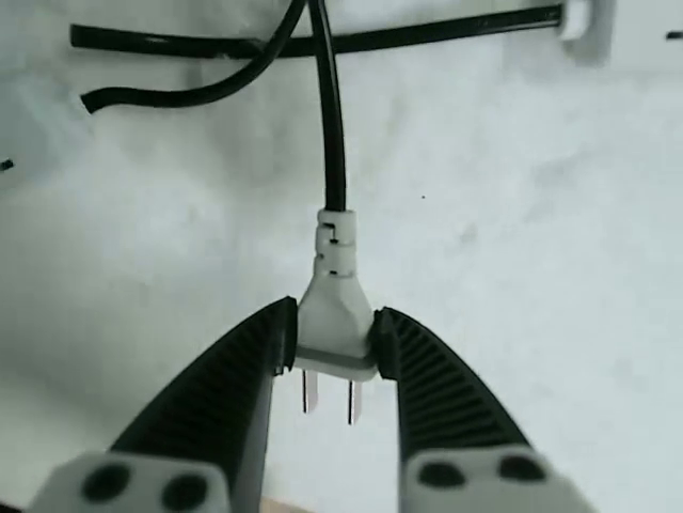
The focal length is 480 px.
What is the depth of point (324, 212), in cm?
11.7
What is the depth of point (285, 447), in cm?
20.4
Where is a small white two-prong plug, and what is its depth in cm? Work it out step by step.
Position in the image: (335, 312)
Endpoints: (299, 317), (372, 317)
Size in the image = 372 - 299 = 73 px
Actual size ~ 1.9 cm
Distance from the camera = focal length * actual size / size in the image = 480 * 1.9 / 73 = 12.5 cm
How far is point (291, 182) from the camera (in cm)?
15.8
